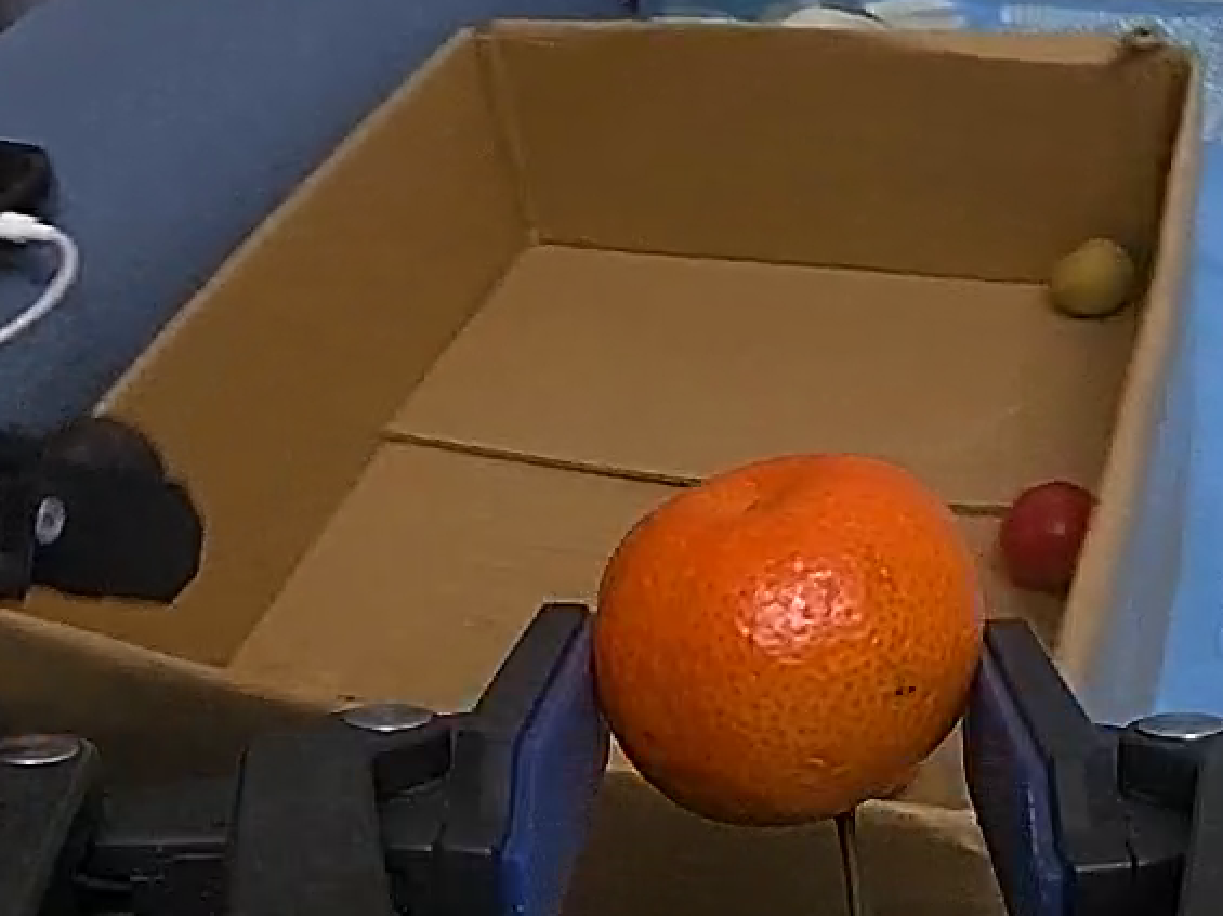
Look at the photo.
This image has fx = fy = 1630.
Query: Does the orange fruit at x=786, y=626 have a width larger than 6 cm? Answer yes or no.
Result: no
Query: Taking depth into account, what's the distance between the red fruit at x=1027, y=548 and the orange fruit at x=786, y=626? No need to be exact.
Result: roughly 36 cm
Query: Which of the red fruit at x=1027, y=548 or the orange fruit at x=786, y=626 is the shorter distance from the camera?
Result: the orange fruit
